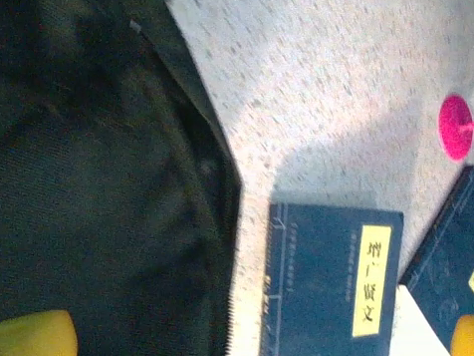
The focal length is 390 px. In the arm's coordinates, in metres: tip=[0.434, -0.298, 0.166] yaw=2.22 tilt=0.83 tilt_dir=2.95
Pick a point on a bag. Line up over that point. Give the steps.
Bag: at (90, 181)
Spot straight below the gripper: (133, 281)
Error right in the image ≈ -0.018 m
Error up in the image ≈ 0.040 m
Image right, in the arm's axes = (cos(yaw), sin(yaw)) = (cos(2.22), sin(2.22)) = (-0.605, 0.797)
Image up, in the arm's axes = (-sin(yaw), cos(yaw)) = (-0.797, -0.605)
Move = error right × image right + error up × image up = -0.018 × (-0.605, 0.797) + 0.040 × (-0.797, -0.605) = (-0.021, -0.039) m
Target = tip + move = (0.434, -0.298) + (-0.021, -0.039) = (0.413, -0.337) m
Length of the move = √((-0.021)² + (-0.039)²) = 0.044 m
Lined up before the move (within 0.02 m)? 0.044 ≥ 0.02, so no
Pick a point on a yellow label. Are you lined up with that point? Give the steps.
Yellow label: at (374, 236)
Spot straight below the gripper: (133, 281)
Error right in the image ≈ 0.222 m
Error up in the image ≈ 0.006 m
Image right, in the arm's axes = (cos(yaw), sin(yaw)) = (cos(2.22), sin(2.22)) = (-0.605, 0.797)
Image up, in the arm's axes = (-sin(yaw), cos(yaw)) = (-0.797, -0.605)
Move = error right × image right + error up × image up = 0.222 × (-0.605, 0.797) + 0.006 × (-0.797, -0.605) = (-0.139, 0.173) m
Target = tip + move = (0.434, -0.298) + (-0.139, 0.173) = (0.295, -0.125) m
Length of the move = √((-0.139)² + 0.173²) = 0.222 m
Lined up (within 0.02 m)? 0.222 ≥ 0.02, so no
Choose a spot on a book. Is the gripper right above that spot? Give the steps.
Book: at (333, 256)
Spot straight below the gripper: (133, 281)
Error right in the image ≈ 0.175 m
Error up in the image ≈ -0.007 m, after correcting for the viewing angle (in raw pixels, the point is above the landing spot)
Image right, in the arm's axes = (cos(yaw), sin(yaw)) = (cos(2.22), sin(2.22)) = (-0.605, 0.797)
Image up, in the arm's axes = (-sin(yaw), cos(yaw)) = (-0.797, -0.605)
Move = error right × image right + error up × image up = 0.175 × (-0.605, 0.797) + (-0.007) × (-0.797, -0.605) = (-0.100, 0.144) m
Target = tip + move = (0.434, -0.298) + (-0.100, 0.144) = (0.334, -0.154) m
Length of the move = √((-0.100)² + 0.144²) = 0.175 m
Lined up (within 0.02 m)? 0.175 ≥ 0.02, so no
